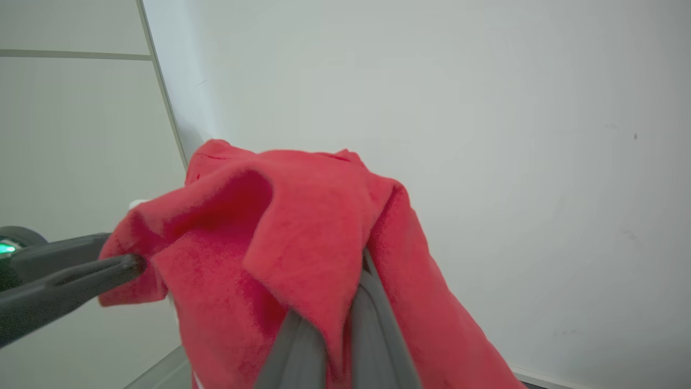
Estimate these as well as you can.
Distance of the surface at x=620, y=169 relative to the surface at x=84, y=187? 1.034 m
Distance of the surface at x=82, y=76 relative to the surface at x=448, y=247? 0.896 m
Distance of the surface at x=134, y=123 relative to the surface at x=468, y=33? 0.807 m
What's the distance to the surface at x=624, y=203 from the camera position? 0.402 m
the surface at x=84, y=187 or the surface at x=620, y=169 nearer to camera The surface at x=620, y=169
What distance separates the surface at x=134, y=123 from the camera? 0.682 m
